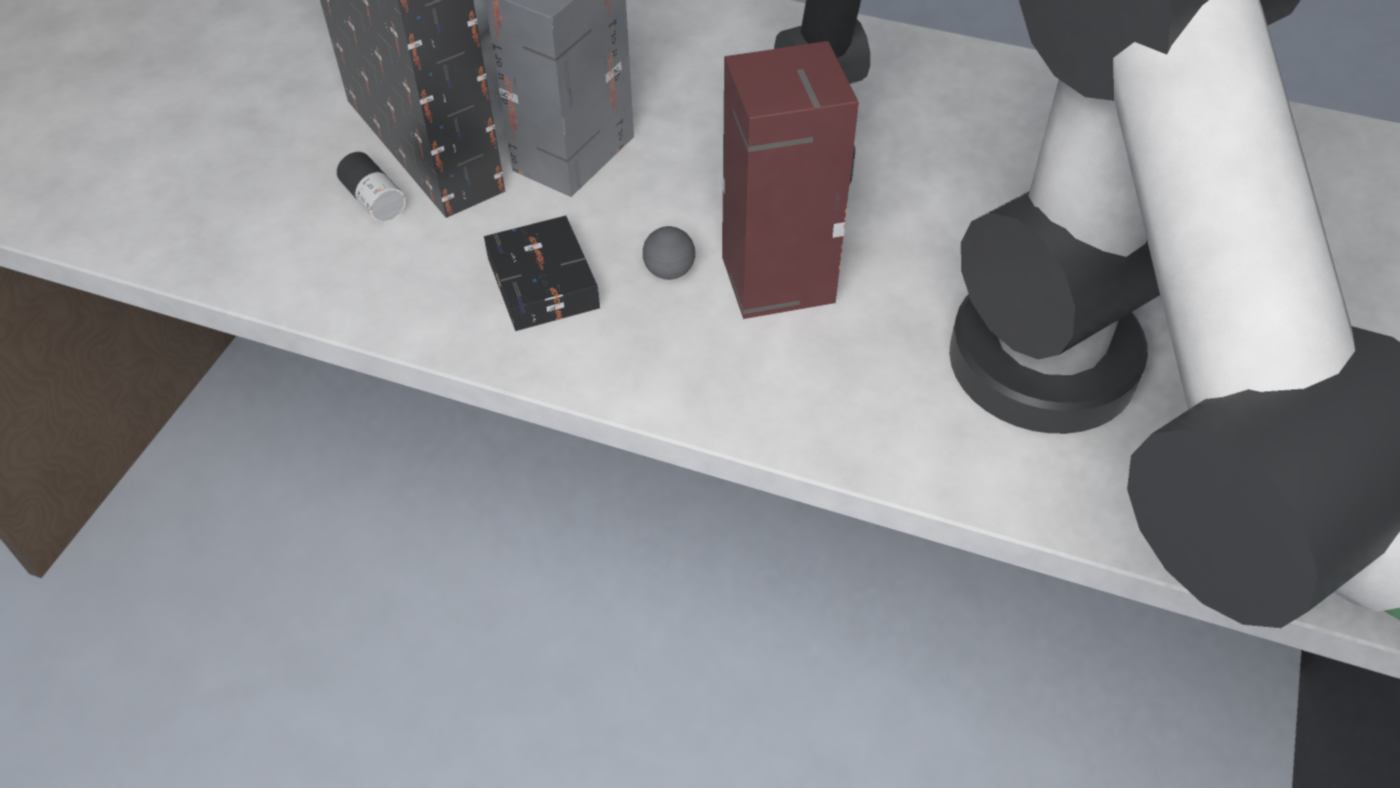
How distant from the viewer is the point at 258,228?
105.0cm

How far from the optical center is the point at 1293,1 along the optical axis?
69.0 cm

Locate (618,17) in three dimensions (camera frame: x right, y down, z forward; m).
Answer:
(-0.066, -0.307, 1.014)

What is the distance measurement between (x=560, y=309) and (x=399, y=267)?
15.0cm

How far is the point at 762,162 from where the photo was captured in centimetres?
86.0

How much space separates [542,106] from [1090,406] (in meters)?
0.489

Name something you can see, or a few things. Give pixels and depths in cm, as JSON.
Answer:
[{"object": "ball", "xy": [668, 252], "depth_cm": 97.7}, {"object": "box", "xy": [785, 176], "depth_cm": 87.5}]

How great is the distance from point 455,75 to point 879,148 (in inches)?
14.98

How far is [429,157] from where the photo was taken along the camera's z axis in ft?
3.320

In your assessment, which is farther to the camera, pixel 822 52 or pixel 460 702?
pixel 460 702

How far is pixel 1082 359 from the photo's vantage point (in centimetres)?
88.7

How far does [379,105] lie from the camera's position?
106.8cm

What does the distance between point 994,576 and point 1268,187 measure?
3.538ft

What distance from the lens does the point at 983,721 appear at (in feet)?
4.932

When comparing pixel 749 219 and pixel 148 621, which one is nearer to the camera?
pixel 749 219

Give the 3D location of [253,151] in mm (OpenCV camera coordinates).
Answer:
(-400, -217, 1114)

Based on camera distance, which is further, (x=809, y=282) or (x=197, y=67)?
(x=197, y=67)

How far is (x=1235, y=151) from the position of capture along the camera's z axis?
619mm
